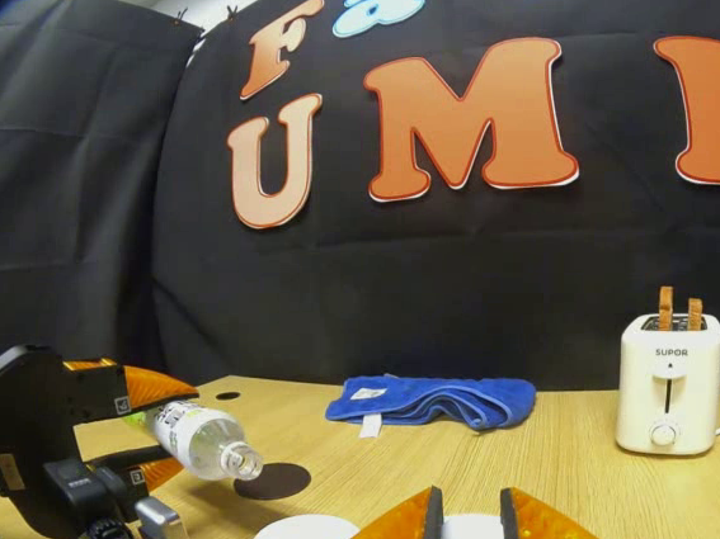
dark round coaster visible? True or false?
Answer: True
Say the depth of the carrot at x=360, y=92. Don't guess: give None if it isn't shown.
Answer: None
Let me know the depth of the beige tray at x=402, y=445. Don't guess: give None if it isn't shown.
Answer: None
